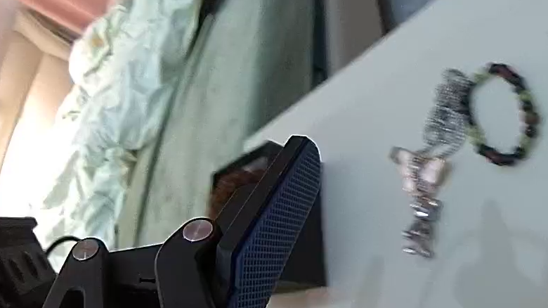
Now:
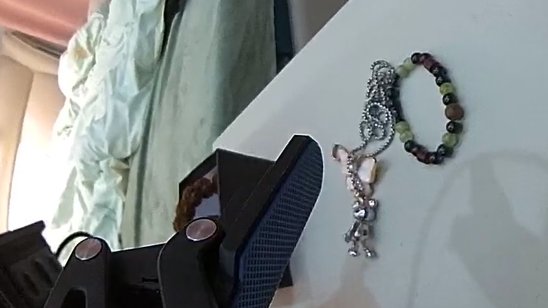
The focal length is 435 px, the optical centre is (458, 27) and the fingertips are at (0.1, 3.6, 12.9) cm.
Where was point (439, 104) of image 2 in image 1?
[515, 110]
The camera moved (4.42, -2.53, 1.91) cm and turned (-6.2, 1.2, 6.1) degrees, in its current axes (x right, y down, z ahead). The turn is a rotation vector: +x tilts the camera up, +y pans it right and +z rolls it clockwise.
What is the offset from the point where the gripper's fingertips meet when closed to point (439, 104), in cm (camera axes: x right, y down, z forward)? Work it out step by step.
Match in image 1: (515, 110)
Lens distortion: small
Without the rotation = (515, 110) rotated by (6.2, -1.2, -6.1) degrees = (511, 56)
Disparity in x = 511 − 439 = 72 px
Pixels from centre = 511 − 458 = 53 px
Depth = (focal length × move right − pixels from centre × move ahead) ÷ disparity = (435 × 4.42 − 53 × 1.91) ÷ 72 = (1922.7 − 101.23) ÷ 72 = 1821.47 ÷ 72 = 25.3 cm
Right of the camera = (x − centre x) × depth ÷ focal length = (439 − 458) × 25.3 ÷ 435 = -1.1 cm
Down from the camera = (y − centre y) × depth ÷ focal length = (104 − 27) × 25.3 ÷ 435 = 4.5 cm
Offset = (right, down, depth) − fingertips = (-1.1, 4.5, 25.3) − (0.1, 3.6, 12.9) = (-1.2, 0.9, 12.4) cm
Between the fingers? no
